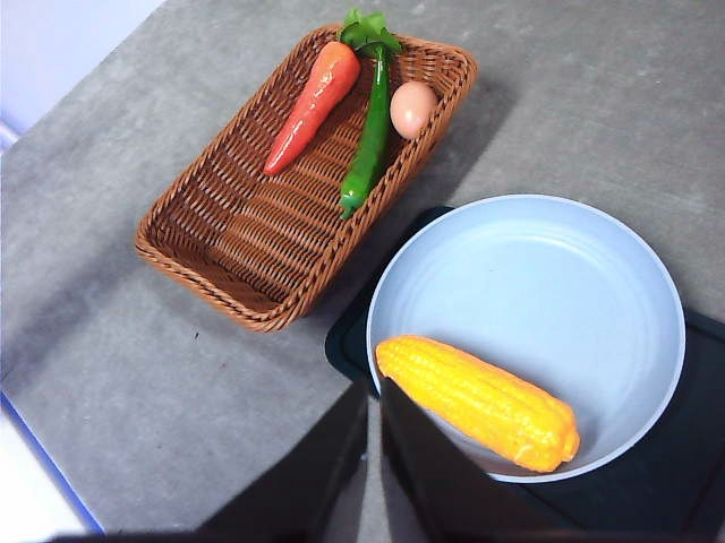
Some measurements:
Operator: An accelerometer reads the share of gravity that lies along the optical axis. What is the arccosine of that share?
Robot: Approx. 36°.
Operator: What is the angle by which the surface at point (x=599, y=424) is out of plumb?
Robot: Approx. 56°.
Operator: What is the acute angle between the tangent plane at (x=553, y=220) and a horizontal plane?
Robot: Approx. 49°.
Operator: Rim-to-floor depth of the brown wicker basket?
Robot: Approx. 2.0 in.
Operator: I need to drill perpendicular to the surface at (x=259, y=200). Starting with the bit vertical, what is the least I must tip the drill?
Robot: Approx. 1°.
